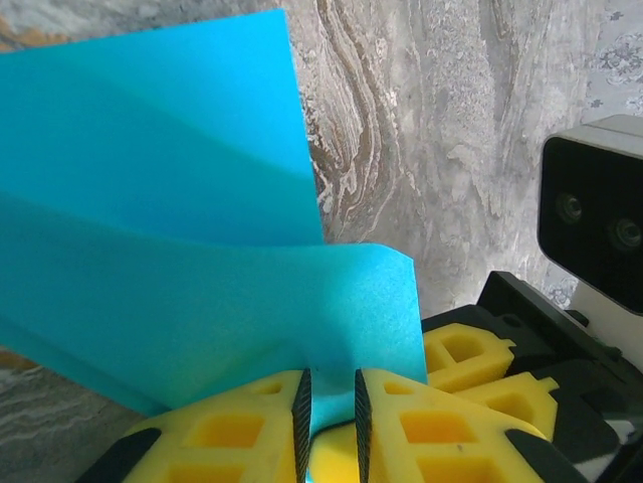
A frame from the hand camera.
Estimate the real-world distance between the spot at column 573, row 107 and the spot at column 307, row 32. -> 47.9 centimetres
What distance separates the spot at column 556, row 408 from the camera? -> 9.7 centimetres
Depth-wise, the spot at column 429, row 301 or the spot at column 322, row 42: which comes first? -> The spot at column 322, row 42
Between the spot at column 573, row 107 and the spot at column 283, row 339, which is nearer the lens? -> The spot at column 283, row 339
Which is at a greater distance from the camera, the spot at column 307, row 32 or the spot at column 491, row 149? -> The spot at column 491, row 149
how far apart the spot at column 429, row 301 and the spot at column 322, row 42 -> 13.1 centimetres
